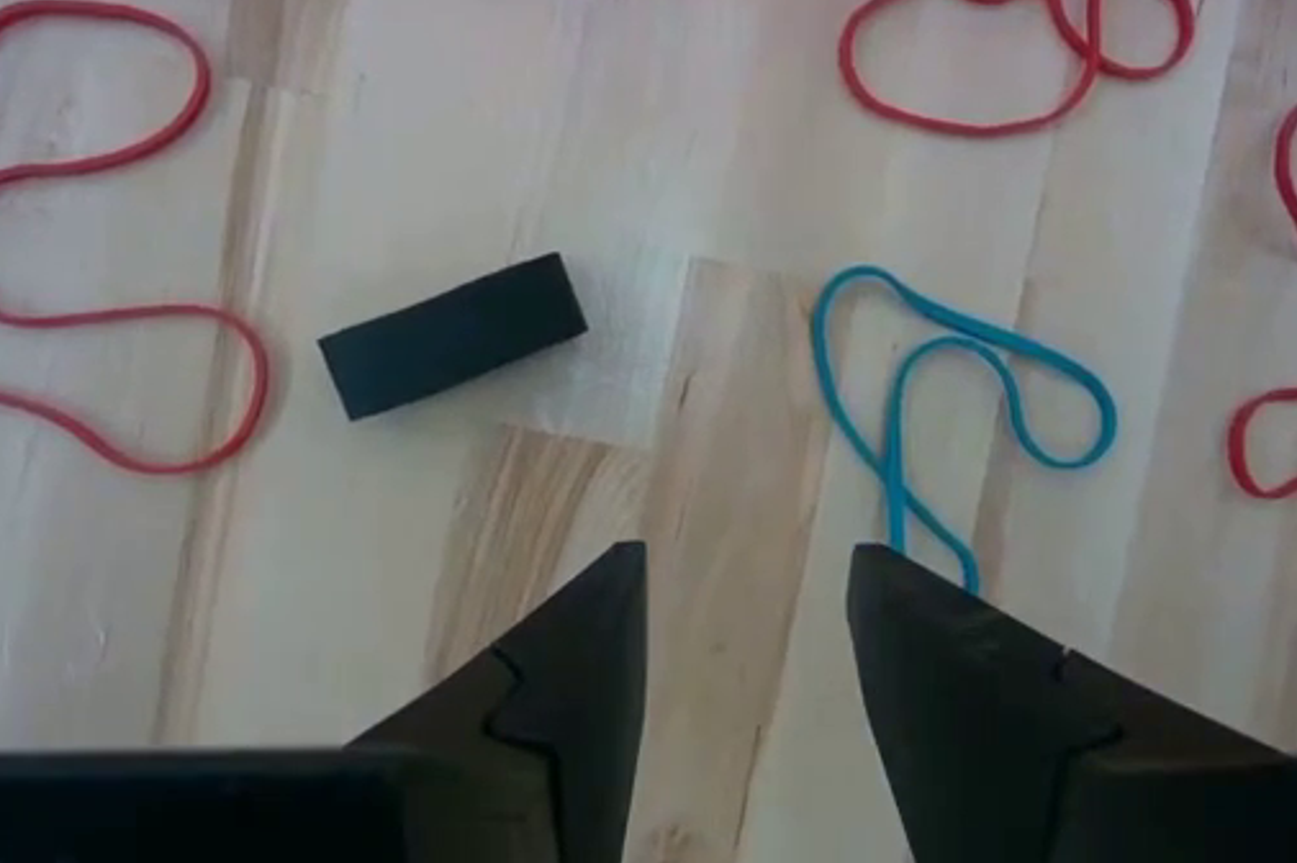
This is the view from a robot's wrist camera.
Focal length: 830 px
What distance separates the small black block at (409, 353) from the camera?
17.5 cm
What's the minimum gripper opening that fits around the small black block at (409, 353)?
1.8 cm
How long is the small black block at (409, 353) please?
5.4 cm
